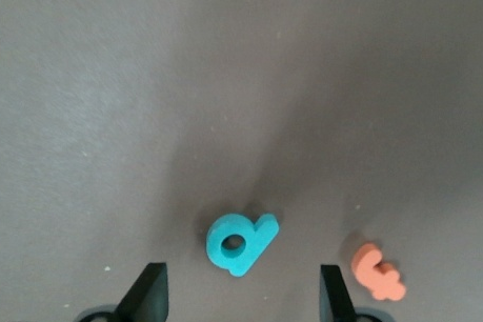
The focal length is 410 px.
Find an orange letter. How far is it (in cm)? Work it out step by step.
Pixel: (378, 269)
Edge pixels: (355, 251), (399, 299)
Size in pixels = √((399 − 355)² + (299 − 251)²) = 65 px
Physical size ≈ 3.1 cm
Distance from the camera = focal length × physical size / size in pixels = 410 × 3.1 / 65 = 19.6 cm
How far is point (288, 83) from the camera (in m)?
0.180
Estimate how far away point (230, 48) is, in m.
0.175
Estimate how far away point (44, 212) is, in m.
0.180
